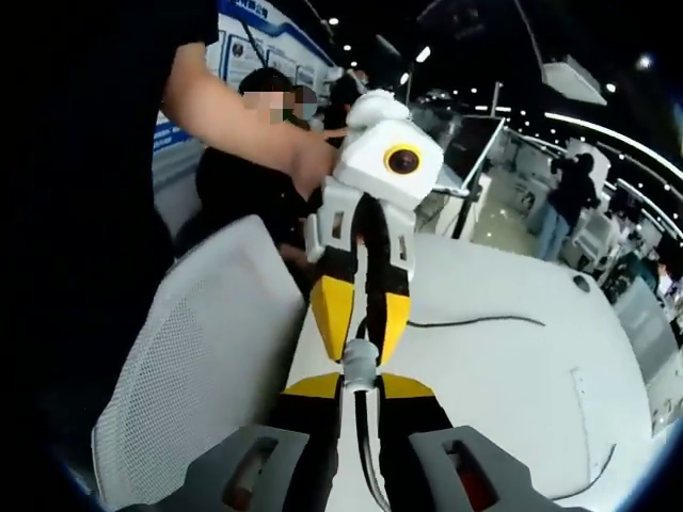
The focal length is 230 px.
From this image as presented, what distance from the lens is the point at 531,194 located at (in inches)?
120.99

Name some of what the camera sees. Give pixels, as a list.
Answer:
- cable (365, 431)

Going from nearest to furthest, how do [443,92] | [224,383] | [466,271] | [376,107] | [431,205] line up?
1. [376,107]
2. [224,383]
3. [466,271]
4. [431,205]
5. [443,92]

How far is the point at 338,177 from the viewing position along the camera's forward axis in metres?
0.162

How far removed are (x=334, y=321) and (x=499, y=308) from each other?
45.1cm

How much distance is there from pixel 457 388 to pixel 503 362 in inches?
4.70

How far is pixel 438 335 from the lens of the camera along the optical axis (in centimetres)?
35.4

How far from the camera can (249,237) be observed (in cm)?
30.1

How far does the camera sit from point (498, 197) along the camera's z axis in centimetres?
358.4

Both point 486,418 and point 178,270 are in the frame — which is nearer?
point 178,270

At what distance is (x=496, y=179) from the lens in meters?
3.830

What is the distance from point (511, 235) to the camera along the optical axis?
259.8 centimetres

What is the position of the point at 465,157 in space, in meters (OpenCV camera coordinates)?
(0.329, -0.312, 0.539)

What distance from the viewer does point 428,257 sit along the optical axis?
0.533 m

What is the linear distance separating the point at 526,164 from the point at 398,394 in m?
5.284

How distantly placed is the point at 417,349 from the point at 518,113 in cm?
547.2

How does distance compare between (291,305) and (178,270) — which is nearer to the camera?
(178,270)

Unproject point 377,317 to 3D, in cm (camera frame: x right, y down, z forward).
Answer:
(1.7, 3.4, 14.5)
